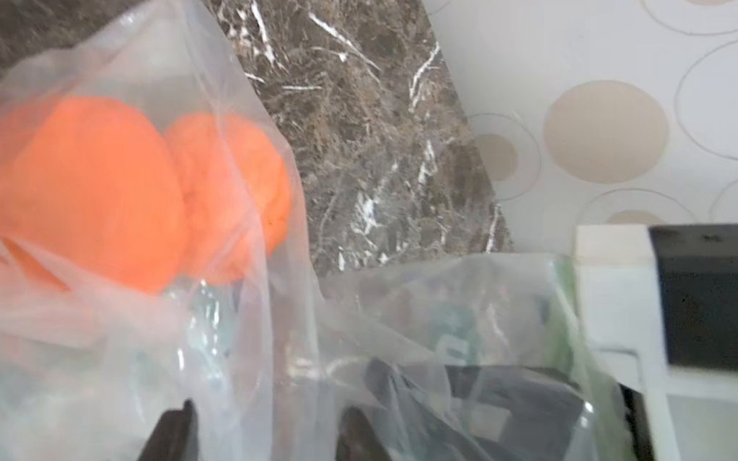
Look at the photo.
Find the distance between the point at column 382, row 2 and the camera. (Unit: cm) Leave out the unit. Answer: 41.8
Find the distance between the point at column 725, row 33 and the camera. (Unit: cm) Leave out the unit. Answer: 46.7
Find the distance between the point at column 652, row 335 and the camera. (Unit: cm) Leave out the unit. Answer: 16.0
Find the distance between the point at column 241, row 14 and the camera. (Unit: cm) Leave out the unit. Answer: 28.2
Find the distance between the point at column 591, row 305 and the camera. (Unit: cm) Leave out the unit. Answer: 16.2
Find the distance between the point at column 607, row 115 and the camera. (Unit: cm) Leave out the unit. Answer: 53.8
